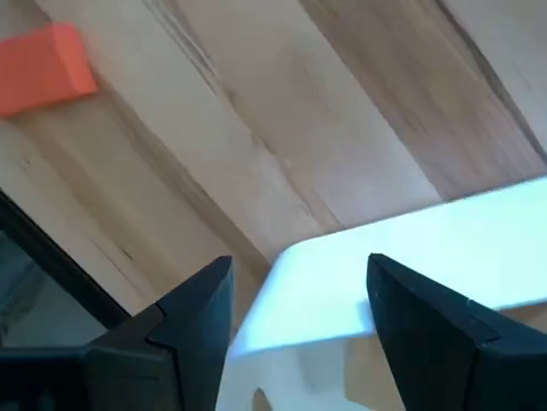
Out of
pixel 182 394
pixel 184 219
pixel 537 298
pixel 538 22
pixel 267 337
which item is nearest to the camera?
pixel 182 394

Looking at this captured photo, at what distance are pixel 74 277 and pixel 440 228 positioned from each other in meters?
0.204

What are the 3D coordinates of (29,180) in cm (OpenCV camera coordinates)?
(-13.4, -1.3, 20.0)

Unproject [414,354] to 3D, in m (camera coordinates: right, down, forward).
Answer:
(0.030, 0.032, 0.080)

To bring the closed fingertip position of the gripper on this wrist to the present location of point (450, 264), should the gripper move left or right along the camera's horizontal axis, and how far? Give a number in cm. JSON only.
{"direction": "right", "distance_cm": 4.8}

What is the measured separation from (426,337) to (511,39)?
5.17 inches

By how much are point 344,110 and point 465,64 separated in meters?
0.051

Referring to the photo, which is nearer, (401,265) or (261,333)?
(401,265)

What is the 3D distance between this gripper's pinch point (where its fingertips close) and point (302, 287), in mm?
33

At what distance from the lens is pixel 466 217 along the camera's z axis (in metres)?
0.151

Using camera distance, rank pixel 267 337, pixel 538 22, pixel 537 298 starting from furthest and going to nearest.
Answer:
pixel 538 22 → pixel 267 337 → pixel 537 298

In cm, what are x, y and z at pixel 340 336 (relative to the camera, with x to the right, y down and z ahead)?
(1.9, 3.7, 10.4)

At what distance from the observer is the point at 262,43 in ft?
0.518

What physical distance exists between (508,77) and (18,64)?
208mm

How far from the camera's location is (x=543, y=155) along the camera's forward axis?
159 mm

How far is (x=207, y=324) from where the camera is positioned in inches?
3.01

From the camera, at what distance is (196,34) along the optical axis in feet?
0.525

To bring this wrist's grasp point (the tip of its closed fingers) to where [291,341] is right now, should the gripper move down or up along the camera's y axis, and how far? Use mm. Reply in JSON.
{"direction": "down", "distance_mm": 21}

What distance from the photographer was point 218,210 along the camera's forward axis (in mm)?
191

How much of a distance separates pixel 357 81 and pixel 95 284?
18.6 centimetres

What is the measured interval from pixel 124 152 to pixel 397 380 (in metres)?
0.159

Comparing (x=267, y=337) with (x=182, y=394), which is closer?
(x=182, y=394)

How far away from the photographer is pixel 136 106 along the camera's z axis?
6.94 inches

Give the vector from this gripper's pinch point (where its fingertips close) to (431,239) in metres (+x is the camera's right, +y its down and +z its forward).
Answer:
(0.051, -0.006, 0.034)

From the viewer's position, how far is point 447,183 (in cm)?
16.9

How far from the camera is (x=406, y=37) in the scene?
0.149 metres

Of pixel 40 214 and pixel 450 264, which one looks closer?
pixel 450 264
